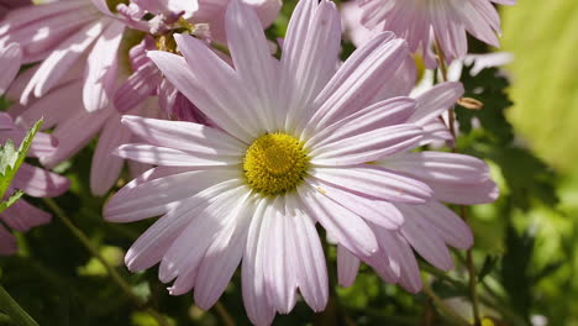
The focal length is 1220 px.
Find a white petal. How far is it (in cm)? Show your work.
Position in the image: (174, 156)
Opposite edges: (113, 152), (240, 162)
Apparent size = sqrt((240 - 113)**2 + (162 - 152)**2) = 127 px
True size ~ 2.7 cm
Depth = focal length * true size / apparent size = 1220 * 2.7 / 127 = 25.9 cm
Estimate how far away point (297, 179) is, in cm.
27.1
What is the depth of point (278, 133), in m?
0.271
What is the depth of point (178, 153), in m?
0.258
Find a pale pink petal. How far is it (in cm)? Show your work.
Position in the image: (161, 192)
Opposite edges: (104, 211), (232, 169)
Apparent size = sqrt((232 - 104)**2 + (211 - 169)**2) = 135 px
True size ~ 2.8 cm
Depth = focal length * true size / apparent size = 1220 * 2.8 / 135 = 25.3 cm
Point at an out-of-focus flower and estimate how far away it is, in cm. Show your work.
Position in the image: (78, 126)
Opposite edges: (14, 82), (142, 171)
Apparent size = sqrt((142 - 14)**2 + (171 - 82)**2) = 156 px
True size ~ 3.7 cm
Depth = focal length * true size / apparent size = 1220 * 3.7 / 156 = 28.9 cm
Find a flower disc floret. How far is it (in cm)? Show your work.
Position in the image: (276, 163)
Opposite edges: (247, 182), (303, 146)
Apparent size = sqrt((303 - 247)**2 + (182 - 146)**2) = 67 px
True size ~ 1.5 cm
Depth = focal length * true size / apparent size = 1220 * 1.5 / 67 = 27.3 cm
